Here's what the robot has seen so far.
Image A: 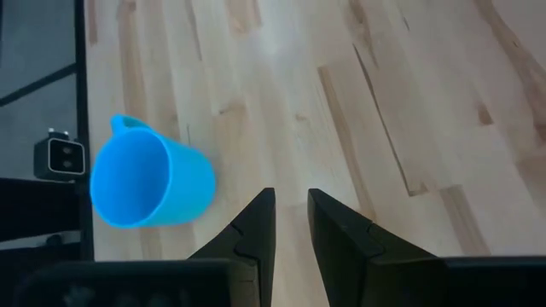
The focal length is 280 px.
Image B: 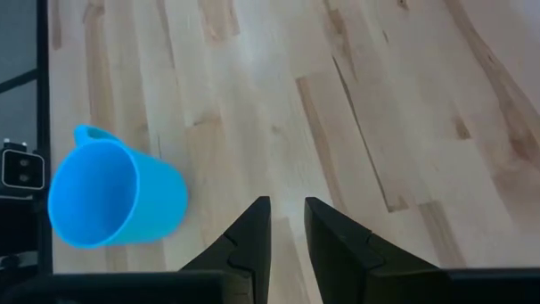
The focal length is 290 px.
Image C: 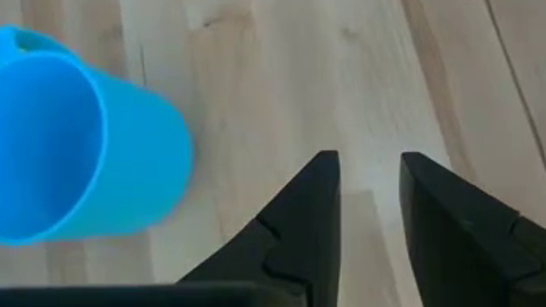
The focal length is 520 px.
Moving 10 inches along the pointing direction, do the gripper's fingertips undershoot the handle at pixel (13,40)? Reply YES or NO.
NO
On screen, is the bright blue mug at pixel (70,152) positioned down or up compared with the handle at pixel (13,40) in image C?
down
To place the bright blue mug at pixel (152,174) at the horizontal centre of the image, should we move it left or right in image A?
right
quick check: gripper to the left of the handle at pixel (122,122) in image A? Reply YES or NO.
NO
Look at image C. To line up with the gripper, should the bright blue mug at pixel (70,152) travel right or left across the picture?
right
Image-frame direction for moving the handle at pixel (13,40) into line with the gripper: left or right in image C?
right
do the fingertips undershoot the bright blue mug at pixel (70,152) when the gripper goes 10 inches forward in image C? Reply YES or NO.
NO
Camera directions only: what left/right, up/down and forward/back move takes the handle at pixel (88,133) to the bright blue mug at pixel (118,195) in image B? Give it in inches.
0.4 to the right, 2.4 down, 1.3 forward
